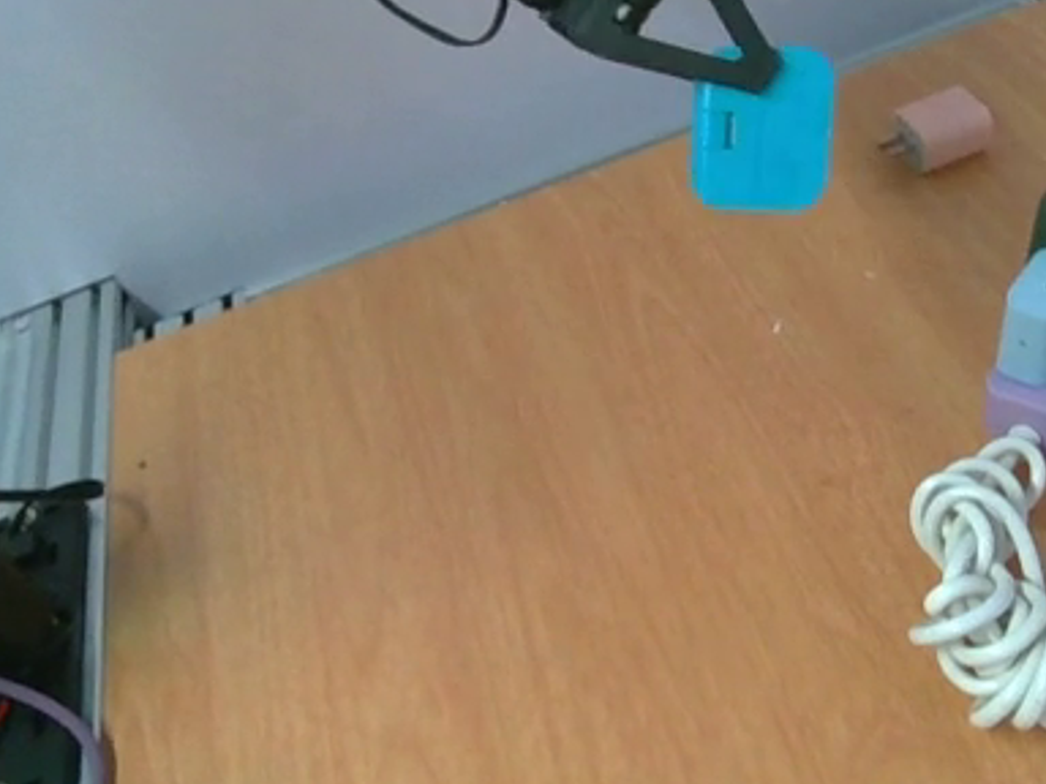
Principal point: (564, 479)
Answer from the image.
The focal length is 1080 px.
Please provide the camera-relative position of the pink plug as an (x, y, z) triple in cm, using the convention x right, y down, z forward.

(21.7, -20.2, 61.0)

